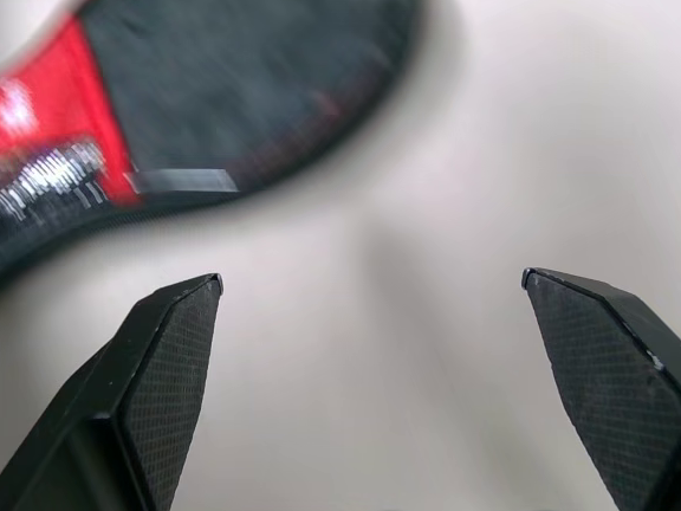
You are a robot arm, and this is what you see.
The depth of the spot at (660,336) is 7 cm.
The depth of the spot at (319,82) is 19 cm.
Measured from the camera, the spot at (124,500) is 6 cm away.
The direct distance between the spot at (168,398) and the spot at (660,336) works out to 7 cm.
